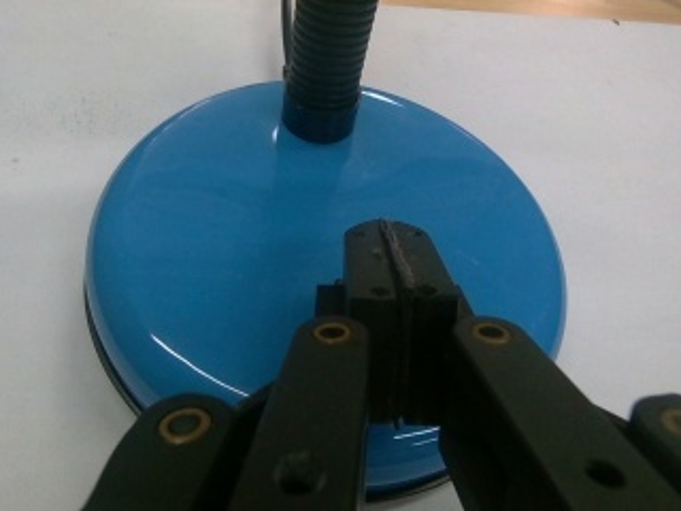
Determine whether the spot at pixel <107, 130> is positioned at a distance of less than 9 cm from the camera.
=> no
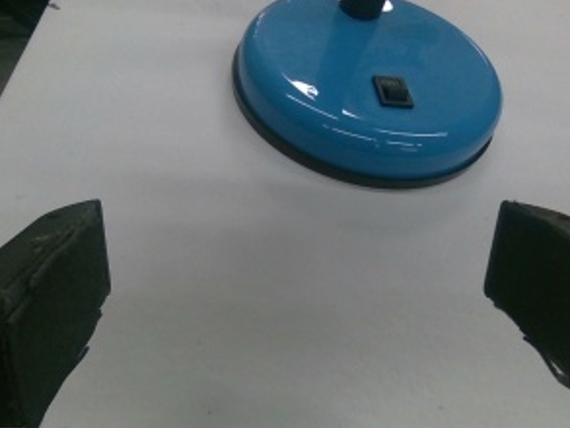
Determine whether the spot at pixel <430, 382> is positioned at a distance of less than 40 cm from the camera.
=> yes
